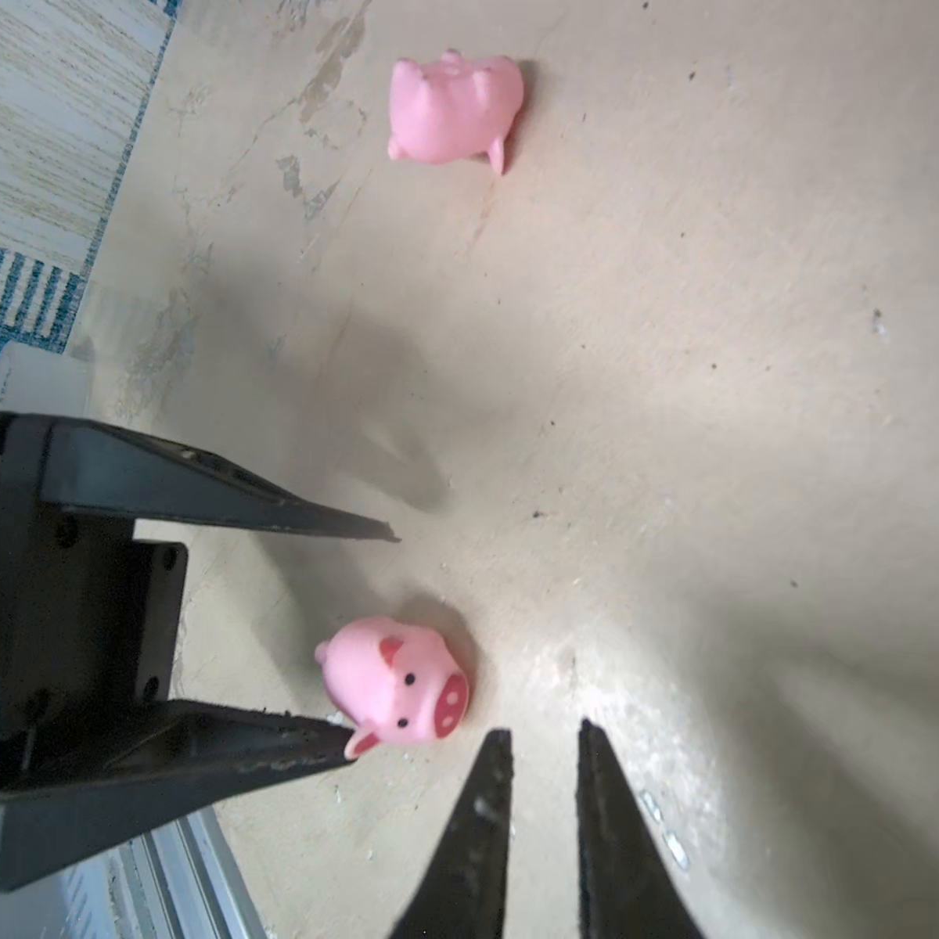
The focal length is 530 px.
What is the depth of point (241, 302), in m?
0.296
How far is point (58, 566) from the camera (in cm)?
13.3
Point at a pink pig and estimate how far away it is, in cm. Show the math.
Position in the image: (393, 676)
Opposite edges: (332, 699), (455, 662)
Size in the image = sqrt((455 - 332)^2 + (699 - 662)^2) = 128 px
Actual size ≈ 3.9 cm
Depth = focal length * actual size / size in the image = 530 * 3.9 / 128 = 16.1 cm
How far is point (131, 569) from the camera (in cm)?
16.9
